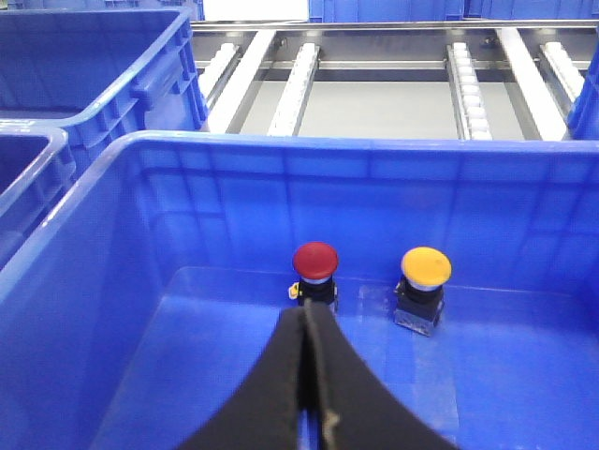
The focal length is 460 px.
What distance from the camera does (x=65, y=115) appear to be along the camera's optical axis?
0.725 metres

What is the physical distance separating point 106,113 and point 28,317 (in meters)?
0.225

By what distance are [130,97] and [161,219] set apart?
0.144 metres

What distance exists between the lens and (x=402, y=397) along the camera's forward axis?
1.177 ft

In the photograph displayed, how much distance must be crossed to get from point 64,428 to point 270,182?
227 millimetres

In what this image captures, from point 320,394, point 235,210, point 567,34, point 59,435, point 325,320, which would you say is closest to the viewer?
point 320,394

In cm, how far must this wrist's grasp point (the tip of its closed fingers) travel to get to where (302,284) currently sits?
26.9

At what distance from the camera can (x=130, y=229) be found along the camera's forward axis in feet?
1.255

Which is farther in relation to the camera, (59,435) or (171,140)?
(171,140)

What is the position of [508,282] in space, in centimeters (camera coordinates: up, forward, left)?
(-6.0, 41.6, -18.5)

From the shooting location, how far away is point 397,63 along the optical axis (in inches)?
35.59

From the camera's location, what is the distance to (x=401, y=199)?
37.3 centimetres

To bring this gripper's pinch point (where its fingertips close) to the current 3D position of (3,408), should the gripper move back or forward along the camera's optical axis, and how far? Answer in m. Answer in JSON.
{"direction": "forward", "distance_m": 0.141}

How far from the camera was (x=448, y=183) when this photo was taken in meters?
0.355

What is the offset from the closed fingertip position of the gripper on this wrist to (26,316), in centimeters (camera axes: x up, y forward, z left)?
(-2.8, 15.7, 16.5)

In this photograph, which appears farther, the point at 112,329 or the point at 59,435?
the point at 112,329

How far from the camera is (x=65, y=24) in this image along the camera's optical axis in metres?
0.646

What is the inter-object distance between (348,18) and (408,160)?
2.940 feet

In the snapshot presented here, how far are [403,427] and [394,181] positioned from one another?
1.005 feet

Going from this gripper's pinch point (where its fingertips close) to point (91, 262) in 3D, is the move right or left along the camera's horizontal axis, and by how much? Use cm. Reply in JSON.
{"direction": "left", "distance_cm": 15.3}

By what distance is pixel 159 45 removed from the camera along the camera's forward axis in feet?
1.710

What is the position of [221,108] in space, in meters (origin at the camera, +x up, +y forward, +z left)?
(0.160, 0.687, 0.122)

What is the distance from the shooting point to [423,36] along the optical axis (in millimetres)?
866

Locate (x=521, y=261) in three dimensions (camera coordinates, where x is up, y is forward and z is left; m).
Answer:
(-0.039, 0.397, -0.188)

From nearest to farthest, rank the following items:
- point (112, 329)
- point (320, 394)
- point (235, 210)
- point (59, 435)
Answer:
1. point (320, 394)
2. point (59, 435)
3. point (112, 329)
4. point (235, 210)

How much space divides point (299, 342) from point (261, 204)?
12.19 inches

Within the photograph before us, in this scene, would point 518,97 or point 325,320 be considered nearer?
point 325,320
